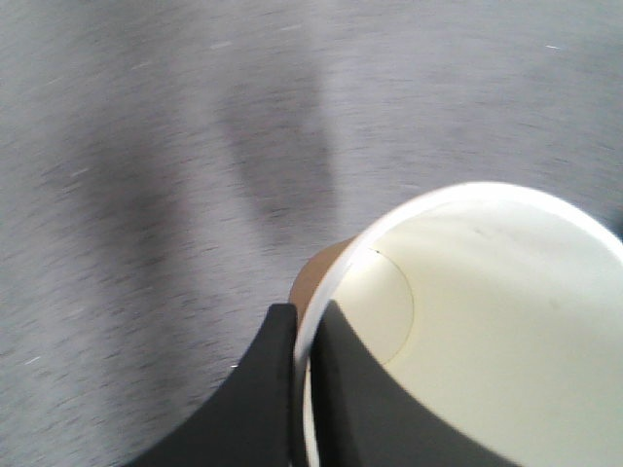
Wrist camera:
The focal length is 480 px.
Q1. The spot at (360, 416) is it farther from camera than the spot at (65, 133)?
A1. Nope

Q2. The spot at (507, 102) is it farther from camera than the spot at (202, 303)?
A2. Yep

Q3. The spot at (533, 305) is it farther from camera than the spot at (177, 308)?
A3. Nope

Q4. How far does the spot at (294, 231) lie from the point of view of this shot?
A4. The distance between the lens and the spot at (294, 231) is 31.9 cm.

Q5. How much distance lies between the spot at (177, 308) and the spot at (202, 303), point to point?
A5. The distance separating the spot at (177, 308) and the spot at (202, 303) is roughly 1.6 cm.

